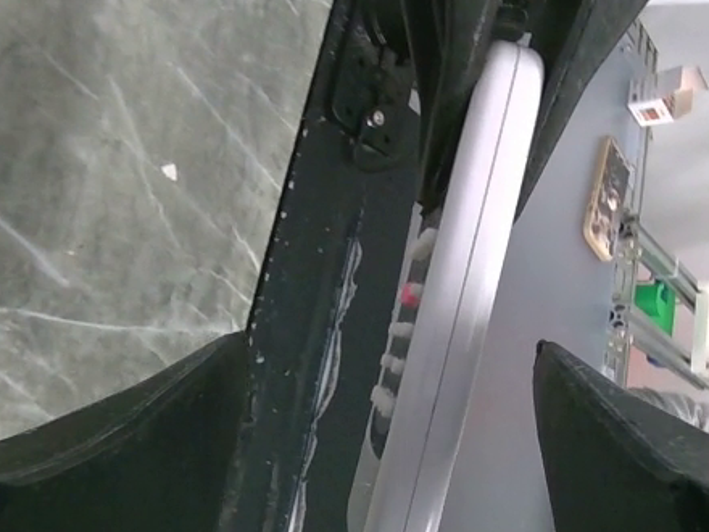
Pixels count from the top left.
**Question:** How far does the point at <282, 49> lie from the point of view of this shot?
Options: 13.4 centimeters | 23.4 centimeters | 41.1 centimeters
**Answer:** 41.1 centimeters

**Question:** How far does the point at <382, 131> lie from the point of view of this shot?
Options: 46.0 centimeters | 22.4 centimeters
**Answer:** 46.0 centimeters

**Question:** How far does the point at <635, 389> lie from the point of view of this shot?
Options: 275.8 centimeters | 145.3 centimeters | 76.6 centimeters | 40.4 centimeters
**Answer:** 76.6 centimeters

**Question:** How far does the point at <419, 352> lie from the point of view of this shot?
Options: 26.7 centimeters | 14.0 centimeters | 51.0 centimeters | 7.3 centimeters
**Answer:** 14.0 centimeters

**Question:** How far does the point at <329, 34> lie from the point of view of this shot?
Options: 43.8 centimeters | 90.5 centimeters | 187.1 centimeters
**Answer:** 43.8 centimeters

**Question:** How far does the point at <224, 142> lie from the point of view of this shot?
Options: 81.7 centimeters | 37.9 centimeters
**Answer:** 37.9 centimeters

